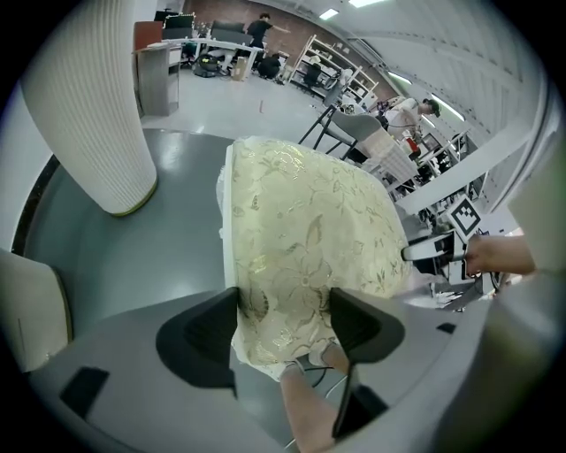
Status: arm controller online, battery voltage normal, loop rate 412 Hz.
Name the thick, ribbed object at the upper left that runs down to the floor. A white column
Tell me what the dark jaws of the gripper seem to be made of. They seem to be made of black plastic or rubber.
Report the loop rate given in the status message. The loop rate is 412 Hz.
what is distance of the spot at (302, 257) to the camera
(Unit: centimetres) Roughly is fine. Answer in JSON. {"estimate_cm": 10}
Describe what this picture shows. A fisheye view from a gripper shows a table with a pale floral-patterned cover in a large workspace, with people, desks and shelves in the background.
